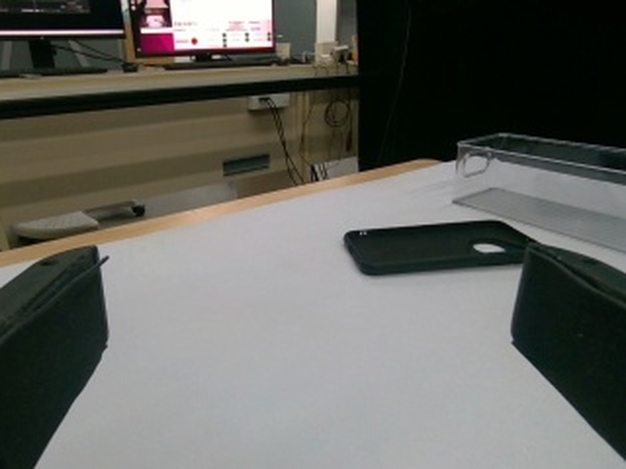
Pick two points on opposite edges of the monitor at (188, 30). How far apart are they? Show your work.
Actual size ≈ 59.7 cm
Edge pixels: (132, 30), (272, 30)
Size in pixels = 272 − 132 = 140 px
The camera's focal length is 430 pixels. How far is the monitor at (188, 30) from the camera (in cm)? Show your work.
Depth = focal length × actual size ÷ size in pixels = 430 × 59.7 ÷ 140 = 183.4 cm
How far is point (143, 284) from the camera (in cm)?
35.8
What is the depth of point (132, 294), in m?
0.34
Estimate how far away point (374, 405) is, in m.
0.23
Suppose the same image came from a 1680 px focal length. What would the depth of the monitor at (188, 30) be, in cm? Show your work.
Depth = focal length × actual size ÷ size in pixels = 1680 × 59.7 ÷ 140 = 716.4 cm
